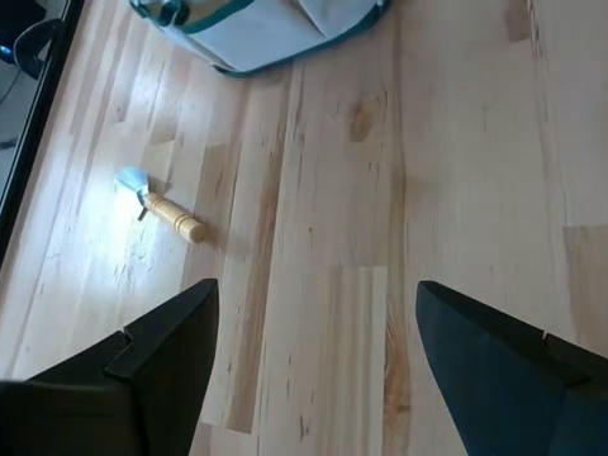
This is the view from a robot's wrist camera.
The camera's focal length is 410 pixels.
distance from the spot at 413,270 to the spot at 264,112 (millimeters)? Roughly 196 millimeters.
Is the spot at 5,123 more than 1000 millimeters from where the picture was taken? Yes.
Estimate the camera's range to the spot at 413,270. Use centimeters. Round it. Roughly 26 centimeters.
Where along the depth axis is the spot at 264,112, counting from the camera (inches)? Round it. Roughly 14 inches.
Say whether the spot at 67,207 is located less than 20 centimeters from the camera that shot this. No.
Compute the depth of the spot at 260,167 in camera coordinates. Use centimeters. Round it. Roughly 34 centimeters.
